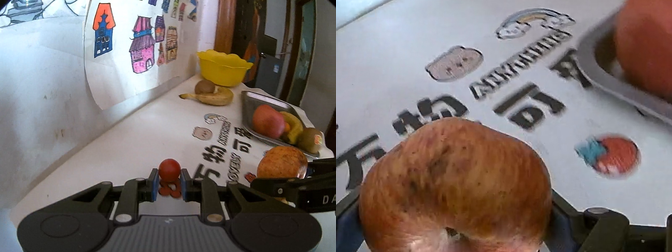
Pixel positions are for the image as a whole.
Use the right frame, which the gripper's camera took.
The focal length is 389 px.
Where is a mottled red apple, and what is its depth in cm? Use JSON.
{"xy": [454, 204], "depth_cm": 9.6}
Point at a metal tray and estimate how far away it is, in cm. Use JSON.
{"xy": [630, 75], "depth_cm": 19.8}
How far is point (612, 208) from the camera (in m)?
0.156
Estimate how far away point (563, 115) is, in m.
0.206
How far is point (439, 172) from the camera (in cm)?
9.9
